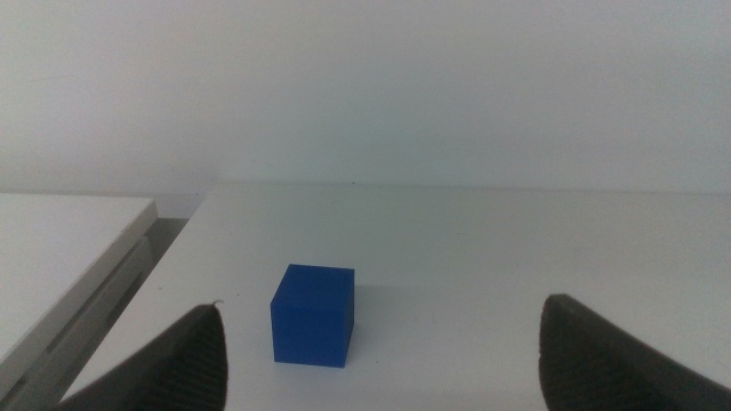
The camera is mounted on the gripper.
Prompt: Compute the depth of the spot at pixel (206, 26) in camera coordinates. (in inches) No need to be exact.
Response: The camera is 22 in from the spot at pixel (206, 26).

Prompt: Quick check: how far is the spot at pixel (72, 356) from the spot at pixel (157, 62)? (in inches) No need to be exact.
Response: Best guess: 13 in.

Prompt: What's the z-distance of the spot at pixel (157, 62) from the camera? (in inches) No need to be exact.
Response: Looks like 23 in.

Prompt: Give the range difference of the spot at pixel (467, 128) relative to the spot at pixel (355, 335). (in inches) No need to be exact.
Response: I'd say 8 in.

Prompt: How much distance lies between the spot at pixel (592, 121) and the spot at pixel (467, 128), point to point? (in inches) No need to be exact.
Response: roughly 6 in

